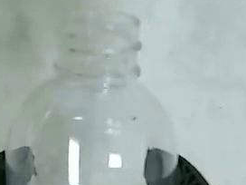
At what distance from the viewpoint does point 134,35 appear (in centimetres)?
15.8

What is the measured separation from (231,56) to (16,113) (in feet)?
0.293

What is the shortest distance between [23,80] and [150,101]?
52 millimetres

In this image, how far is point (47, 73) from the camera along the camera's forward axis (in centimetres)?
16.3

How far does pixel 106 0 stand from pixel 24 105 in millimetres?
54

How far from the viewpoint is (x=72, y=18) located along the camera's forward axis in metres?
0.155

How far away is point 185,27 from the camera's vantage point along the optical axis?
158mm

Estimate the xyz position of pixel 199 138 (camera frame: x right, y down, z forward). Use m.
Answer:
(0.032, 0.020, 0.175)

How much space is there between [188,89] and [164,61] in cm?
1.6

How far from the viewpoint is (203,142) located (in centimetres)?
17.6

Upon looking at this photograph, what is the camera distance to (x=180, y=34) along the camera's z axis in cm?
15.9

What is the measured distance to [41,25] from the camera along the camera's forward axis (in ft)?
0.510

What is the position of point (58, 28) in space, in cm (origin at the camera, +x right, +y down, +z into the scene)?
(-2.5, -2.4, 15.6)

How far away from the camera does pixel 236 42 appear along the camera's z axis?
0.160m

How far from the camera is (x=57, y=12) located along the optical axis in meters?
0.154

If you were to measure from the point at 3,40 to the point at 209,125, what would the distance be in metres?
0.090

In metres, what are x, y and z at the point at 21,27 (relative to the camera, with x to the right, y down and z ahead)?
(-0.039, -0.025, 0.156)
